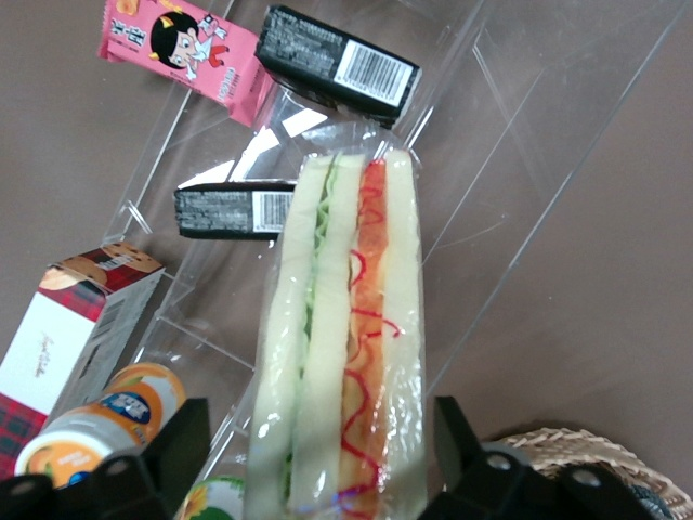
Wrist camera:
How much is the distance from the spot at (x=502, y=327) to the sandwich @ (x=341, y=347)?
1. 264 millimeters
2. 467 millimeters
1.
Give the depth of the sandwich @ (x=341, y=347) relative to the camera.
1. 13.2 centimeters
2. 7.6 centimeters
1.
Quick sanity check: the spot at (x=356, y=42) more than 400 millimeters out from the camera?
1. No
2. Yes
1.
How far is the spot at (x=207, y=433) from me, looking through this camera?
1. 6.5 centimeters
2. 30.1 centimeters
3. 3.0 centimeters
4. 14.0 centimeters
4.
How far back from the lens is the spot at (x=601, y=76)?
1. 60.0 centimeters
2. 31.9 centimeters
2.
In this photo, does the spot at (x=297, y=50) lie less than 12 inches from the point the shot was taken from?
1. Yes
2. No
1.
